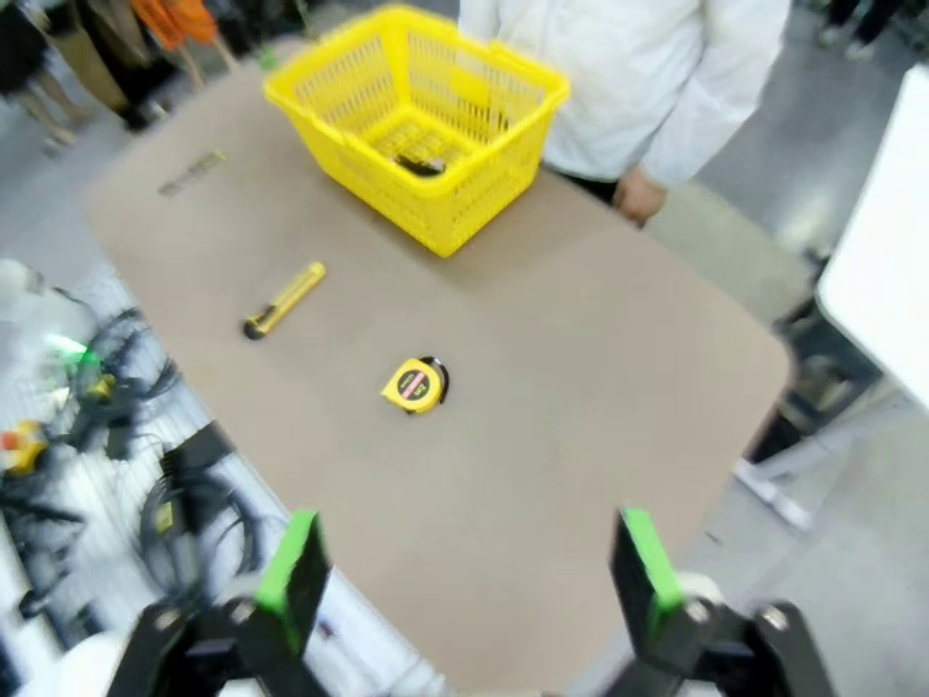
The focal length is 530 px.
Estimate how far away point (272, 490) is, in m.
0.60
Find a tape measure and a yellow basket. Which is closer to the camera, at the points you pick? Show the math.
Tape measure: at (417, 385), depth ≈ 61.7 cm
Yellow basket: at (395, 98), depth ≈ 79.6 cm
Comparison: 61.7 < 79.6
Answer: tape measure
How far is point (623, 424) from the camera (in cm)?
60.5
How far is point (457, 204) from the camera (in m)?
0.60
